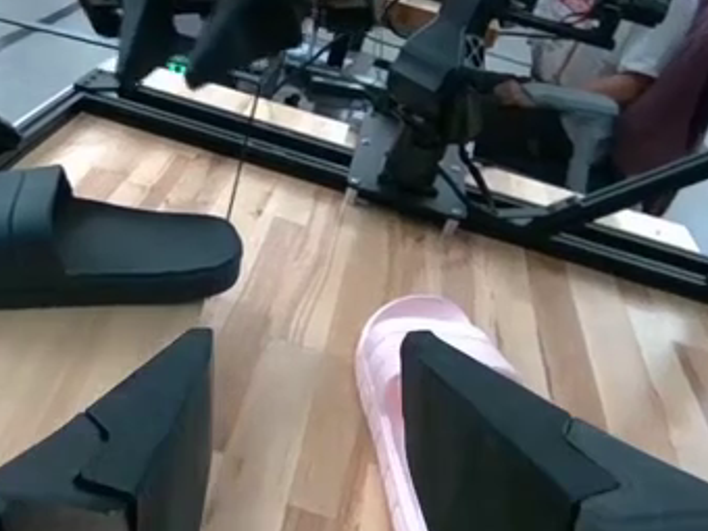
Question: Guess how far point <471, 186> is from the lens. [centimeters] Reply in plain English.
Answer: Looking through the camera, point <471, 186> is about 76.6 cm away.

Question: Which is the more faraway one, point <175, 7> or point <34, 136>? Reply in plain English.
Answer: When point <175, 7> and point <34, 136> are compared by camera distance, the farther is point <34, 136>.

Question: How far is point <490, 232> from where the picture was taken? [centimeters] Reply in plain English.
Answer: Point <490, 232> has a depth from the camera of 73.9 cm.

